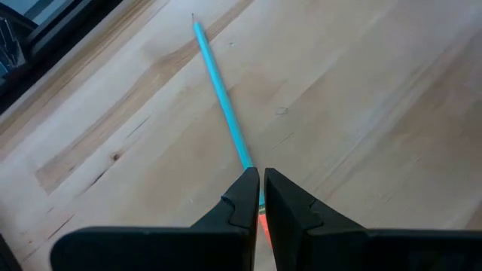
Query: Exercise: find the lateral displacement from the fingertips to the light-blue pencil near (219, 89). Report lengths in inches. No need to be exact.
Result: 1 inch left, roughly.
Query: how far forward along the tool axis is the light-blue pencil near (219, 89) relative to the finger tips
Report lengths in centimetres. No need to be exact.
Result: Roughly 9 centimetres ahead of the tips.
